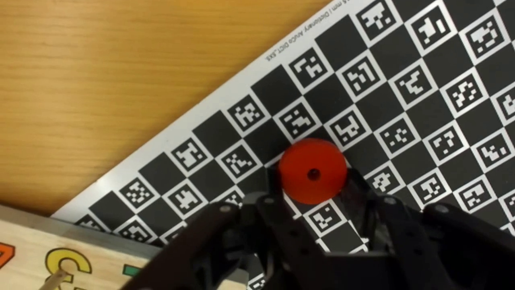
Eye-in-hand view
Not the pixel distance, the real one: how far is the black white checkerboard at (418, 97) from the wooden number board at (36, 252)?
Approximately 23.0 cm
